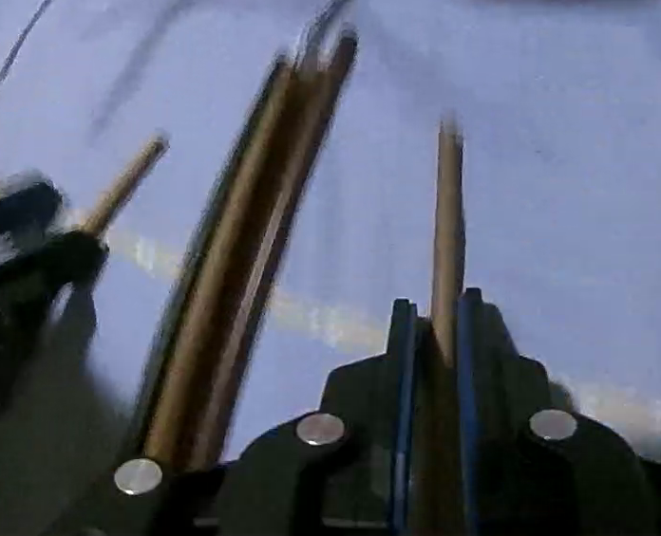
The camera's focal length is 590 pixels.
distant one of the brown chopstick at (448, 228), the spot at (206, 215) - the spot at (206, 215)
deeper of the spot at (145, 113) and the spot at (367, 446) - the spot at (145, 113)
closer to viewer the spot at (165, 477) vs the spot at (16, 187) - the spot at (165, 477)
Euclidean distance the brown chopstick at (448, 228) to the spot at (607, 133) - 45 mm
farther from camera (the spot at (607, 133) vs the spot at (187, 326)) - the spot at (187, 326)
